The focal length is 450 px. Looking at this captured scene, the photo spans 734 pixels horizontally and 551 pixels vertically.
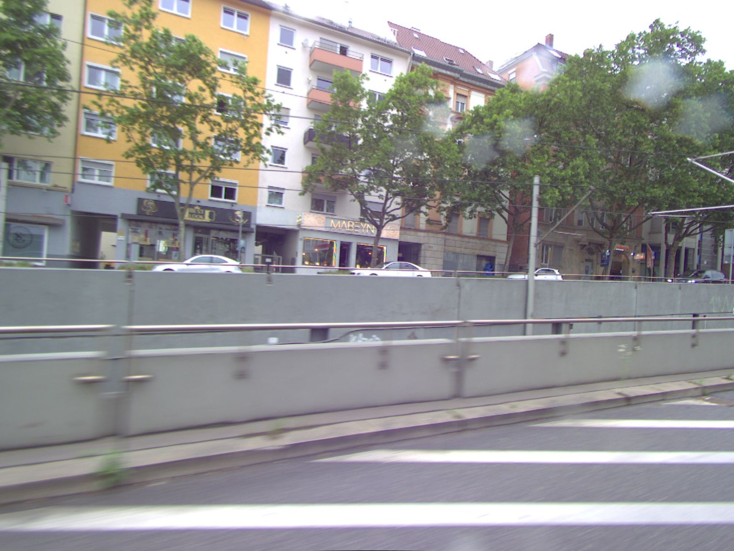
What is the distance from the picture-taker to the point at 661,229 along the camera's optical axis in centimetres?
4931

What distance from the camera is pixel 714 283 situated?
23.3 metres

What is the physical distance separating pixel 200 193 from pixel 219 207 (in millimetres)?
1431

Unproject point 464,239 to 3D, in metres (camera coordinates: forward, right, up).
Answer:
(38.71, 8.42, 2.97)

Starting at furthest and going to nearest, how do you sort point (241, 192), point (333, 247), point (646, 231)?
point (646, 231) → point (333, 247) → point (241, 192)

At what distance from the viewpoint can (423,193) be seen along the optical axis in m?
32.7

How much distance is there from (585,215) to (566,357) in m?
38.2

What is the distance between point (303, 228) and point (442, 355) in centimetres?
2860

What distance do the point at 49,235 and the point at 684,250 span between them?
203 ft

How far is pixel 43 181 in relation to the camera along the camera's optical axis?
26562mm

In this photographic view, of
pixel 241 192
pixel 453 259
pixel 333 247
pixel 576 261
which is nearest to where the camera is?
pixel 241 192

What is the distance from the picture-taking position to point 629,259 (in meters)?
47.4

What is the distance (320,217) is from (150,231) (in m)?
12.2

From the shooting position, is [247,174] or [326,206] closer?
[247,174]

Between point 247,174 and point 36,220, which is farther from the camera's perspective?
point 247,174

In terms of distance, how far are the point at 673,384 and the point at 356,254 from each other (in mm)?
29122

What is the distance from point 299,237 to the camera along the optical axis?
107 ft

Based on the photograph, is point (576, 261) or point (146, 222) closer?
point (146, 222)

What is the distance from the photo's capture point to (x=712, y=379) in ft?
22.2

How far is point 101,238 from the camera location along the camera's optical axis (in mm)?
46841

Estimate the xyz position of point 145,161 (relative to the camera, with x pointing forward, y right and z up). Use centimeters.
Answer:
(2331, -1134, 562)

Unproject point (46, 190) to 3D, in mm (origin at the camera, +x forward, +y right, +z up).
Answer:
(26591, -18699, 4754)

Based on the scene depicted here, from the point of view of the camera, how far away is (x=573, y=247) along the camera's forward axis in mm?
43998
